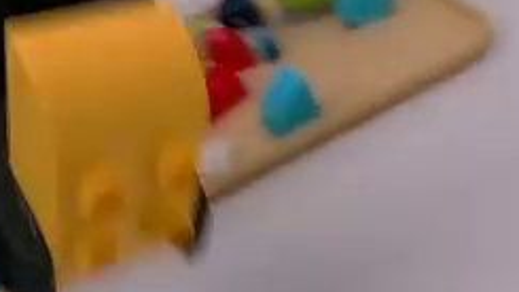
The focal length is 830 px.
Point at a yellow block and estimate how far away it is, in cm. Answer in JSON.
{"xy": [102, 94], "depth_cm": 14.3}
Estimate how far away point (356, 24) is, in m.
0.61
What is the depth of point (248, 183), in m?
0.51
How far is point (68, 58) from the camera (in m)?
0.14
